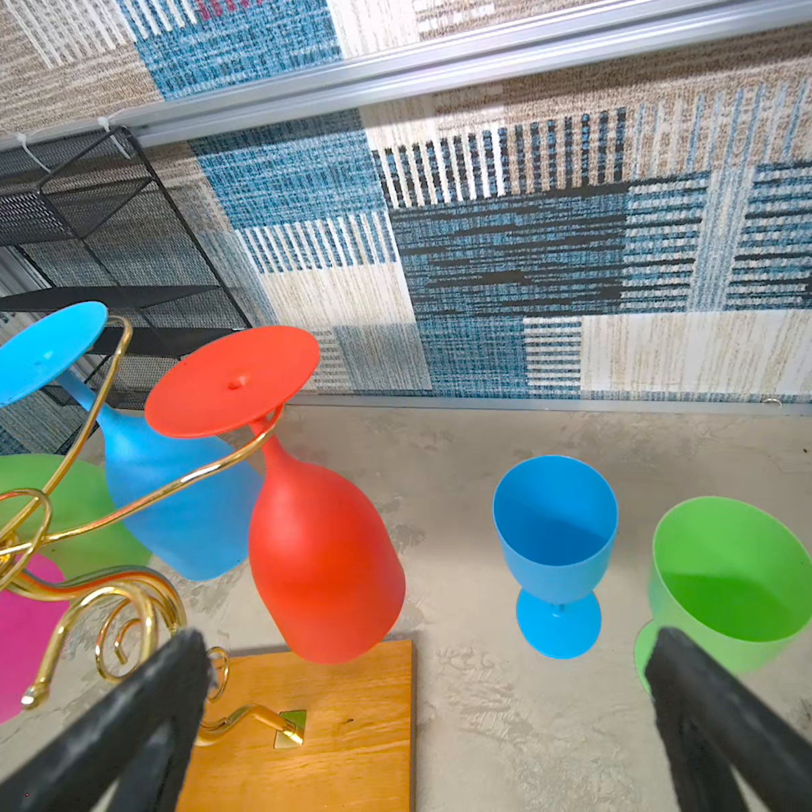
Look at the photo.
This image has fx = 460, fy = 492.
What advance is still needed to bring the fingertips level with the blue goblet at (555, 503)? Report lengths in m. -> 0.227 meters
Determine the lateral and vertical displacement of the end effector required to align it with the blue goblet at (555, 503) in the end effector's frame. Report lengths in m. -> right: 0.103 meters and down: 0.143 meters
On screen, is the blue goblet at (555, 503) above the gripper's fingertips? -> yes
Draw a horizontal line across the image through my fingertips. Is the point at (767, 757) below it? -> yes
